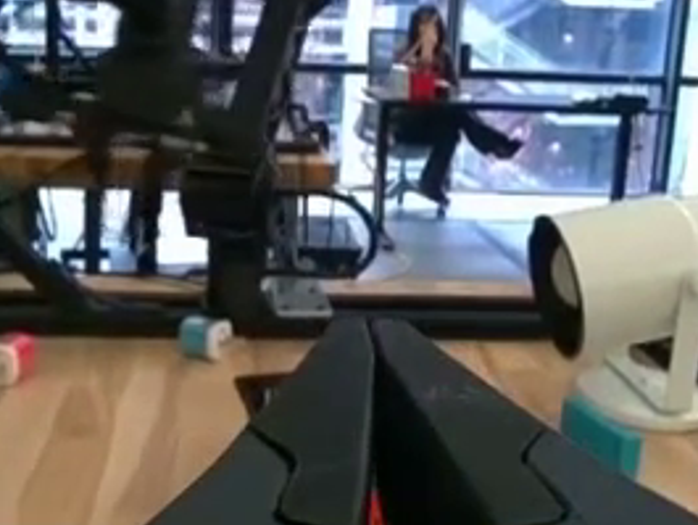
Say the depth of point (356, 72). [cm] It's about 390.7 cm away.
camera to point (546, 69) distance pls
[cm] 436.3 cm.
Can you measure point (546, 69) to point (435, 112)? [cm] About 79.8 cm, straight-line.
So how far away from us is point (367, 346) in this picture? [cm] 9.7 cm, roughly.
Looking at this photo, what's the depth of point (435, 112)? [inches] Roughly 154.6 in from the viewpoint.
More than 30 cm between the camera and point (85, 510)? yes
